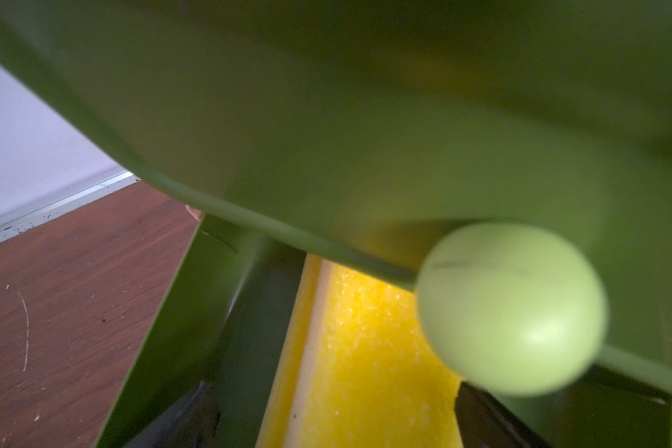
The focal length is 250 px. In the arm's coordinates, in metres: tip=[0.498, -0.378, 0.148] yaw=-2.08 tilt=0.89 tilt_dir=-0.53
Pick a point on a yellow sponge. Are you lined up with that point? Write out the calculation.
Yellow sponge: pixel (345, 329)
Going straight down, the gripper lands at: (334, 384)
Offset right in the image ≈ 0.005 m
Offset up in the image ≈ 0.018 m
Image right, in the arm's axes = (cos(yaw), sin(yaw)) = (cos(-2.08), sin(-2.08)) = (-0.487, -0.873)
Image up, in the arm's axes = (-sin(yaw), cos(yaw)) = (0.873, -0.487)
Move = offset right × image right + offset up × image up = 0.005 × (-0.487, -0.873) + 0.018 × (0.873, -0.487) = (0.013, -0.013) m
New position = tip + move = (0.498, -0.378) + (0.013, -0.013) = (0.511, -0.391) m
Distance to move = √(0.013² + (-0.013)²) = 0.018 m
Lined up (within 0.02 m)? 0.018 < 0.02, so yes
